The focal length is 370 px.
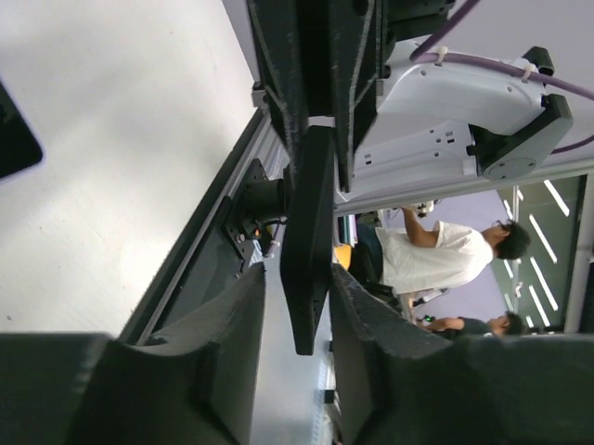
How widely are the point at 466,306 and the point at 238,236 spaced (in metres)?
4.055

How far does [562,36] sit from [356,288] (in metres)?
0.723

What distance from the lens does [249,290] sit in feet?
0.364

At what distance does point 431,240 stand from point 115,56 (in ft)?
6.857

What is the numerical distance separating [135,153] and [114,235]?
0.310 ft

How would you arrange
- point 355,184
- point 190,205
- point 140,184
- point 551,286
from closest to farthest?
point 140,184, point 190,205, point 355,184, point 551,286

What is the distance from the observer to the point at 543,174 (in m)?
0.679

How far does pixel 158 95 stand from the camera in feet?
1.403

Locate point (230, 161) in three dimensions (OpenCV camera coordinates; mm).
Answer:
(-109, -105, 576)

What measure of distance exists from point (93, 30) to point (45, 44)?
65 mm

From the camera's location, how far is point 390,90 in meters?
0.340

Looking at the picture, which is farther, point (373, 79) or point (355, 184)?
point (355, 184)

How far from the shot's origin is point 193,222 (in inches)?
17.94

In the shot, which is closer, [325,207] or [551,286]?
[325,207]

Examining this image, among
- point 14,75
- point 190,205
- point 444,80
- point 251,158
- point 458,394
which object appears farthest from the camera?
point 251,158

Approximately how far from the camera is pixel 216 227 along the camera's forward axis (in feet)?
1.635

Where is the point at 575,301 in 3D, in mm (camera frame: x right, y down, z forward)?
(3233, 861, 4214)

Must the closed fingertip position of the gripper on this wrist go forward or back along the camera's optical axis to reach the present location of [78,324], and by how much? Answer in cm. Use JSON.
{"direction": "forward", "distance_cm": 13.6}

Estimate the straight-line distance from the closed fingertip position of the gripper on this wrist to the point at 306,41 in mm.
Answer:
104

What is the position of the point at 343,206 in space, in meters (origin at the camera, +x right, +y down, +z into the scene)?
(0.104, -0.052, 0.858)

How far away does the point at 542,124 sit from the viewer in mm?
362

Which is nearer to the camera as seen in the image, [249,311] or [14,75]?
[249,311]

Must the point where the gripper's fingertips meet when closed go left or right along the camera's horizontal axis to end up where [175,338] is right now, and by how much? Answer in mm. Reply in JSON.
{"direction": "left", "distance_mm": 23}

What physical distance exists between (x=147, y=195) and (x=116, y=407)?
377 mm

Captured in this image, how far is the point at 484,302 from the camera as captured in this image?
4.026 meters

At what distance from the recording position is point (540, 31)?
1.958 ft

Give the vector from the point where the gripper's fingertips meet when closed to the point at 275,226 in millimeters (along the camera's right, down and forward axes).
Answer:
(-44, -20, 527)
